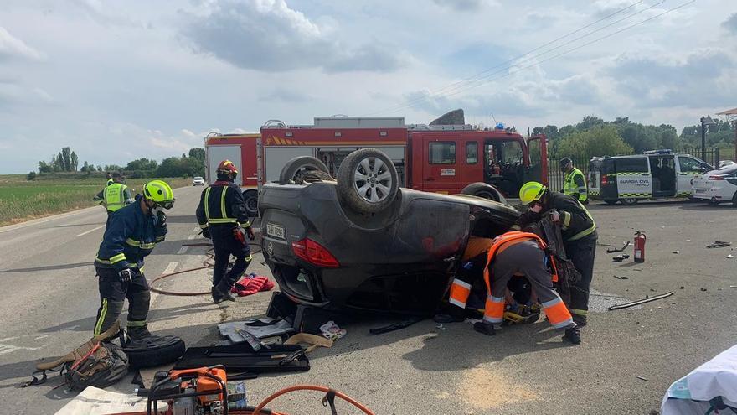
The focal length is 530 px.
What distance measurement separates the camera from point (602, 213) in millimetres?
17703

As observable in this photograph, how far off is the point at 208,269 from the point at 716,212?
15.2m

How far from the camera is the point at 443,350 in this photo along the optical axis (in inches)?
189

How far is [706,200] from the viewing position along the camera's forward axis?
19.8 metres

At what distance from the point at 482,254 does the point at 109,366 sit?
3.64 m

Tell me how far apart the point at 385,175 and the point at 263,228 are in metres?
1.47

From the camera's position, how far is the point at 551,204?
231 inches

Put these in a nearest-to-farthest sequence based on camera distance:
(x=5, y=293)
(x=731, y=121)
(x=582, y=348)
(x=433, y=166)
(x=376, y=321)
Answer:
(x=582, y=348) → (x=376, y=321) → (x=5, y=293) → (x=433, y=166) → (x=731, y=121)

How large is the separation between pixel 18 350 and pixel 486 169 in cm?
1200

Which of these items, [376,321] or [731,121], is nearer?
[376,321]

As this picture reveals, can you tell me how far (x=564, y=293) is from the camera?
18.2ft

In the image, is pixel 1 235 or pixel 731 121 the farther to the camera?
pixel 731 121

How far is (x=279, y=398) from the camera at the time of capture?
3.91 meters

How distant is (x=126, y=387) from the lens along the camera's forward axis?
425 centimetres

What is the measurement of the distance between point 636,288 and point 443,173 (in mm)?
8433

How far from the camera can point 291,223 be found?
5.15 metres

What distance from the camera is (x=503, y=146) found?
49.0 ft

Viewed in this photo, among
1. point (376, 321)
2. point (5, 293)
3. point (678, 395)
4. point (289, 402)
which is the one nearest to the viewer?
point (678, 395)

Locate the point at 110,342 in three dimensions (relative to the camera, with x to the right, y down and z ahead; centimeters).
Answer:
(-225, 118, 464)

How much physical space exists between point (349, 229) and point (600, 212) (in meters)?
15.4

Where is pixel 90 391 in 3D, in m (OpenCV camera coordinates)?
(-2.09, 1.38, 3.99)

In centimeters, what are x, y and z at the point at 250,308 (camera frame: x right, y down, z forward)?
(-149, 129, 675)

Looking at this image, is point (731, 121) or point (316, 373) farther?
point (731, 121)
